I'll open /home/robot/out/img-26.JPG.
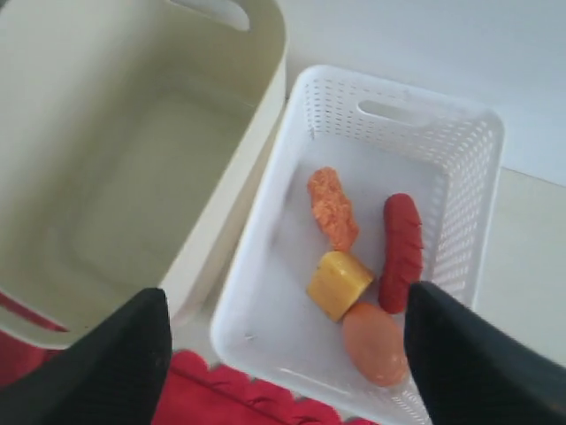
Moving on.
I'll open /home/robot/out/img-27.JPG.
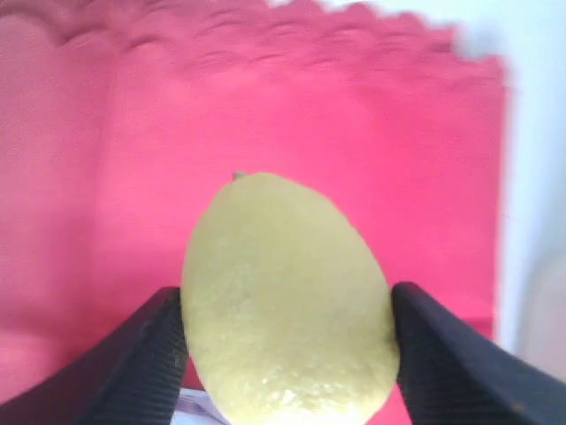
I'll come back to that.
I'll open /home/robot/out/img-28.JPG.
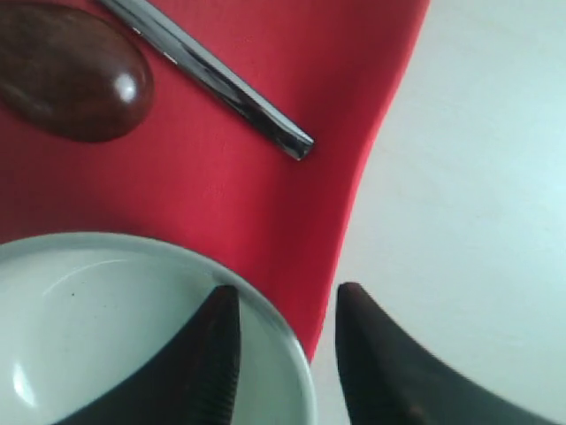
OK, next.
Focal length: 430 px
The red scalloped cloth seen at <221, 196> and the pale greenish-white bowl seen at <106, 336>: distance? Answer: 0.068 m.
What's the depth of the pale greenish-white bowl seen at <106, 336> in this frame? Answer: 0.166 m.
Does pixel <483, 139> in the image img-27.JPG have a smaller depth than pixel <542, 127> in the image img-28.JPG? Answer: No.
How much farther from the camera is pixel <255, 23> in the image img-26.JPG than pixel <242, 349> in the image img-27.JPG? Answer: 0.197 m.
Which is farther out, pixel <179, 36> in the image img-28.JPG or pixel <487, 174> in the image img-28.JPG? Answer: Pixel <487, 174> in the image img-28.JPG.
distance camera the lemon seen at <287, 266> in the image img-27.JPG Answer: 0.106 m.
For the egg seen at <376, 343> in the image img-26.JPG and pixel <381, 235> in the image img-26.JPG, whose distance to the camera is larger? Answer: Pixel <381, 235> in the image img-26.JPG.
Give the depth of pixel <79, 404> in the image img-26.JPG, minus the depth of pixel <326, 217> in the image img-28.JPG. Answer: -0.099 m.
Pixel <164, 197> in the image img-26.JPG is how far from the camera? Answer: 0.382 m.
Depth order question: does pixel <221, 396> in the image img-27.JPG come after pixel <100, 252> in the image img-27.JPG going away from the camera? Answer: No.
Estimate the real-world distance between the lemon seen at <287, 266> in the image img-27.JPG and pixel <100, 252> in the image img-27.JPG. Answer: 0.184 m.
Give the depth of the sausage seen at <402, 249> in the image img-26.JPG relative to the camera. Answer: 0.337 m.
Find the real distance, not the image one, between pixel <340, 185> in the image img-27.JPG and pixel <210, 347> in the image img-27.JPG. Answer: 0.199 m.
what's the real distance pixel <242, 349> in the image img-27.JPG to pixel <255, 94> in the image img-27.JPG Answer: 0.201 m.
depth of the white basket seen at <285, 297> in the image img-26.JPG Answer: 0.348 m.
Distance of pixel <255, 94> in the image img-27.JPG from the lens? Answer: 0.277 m.
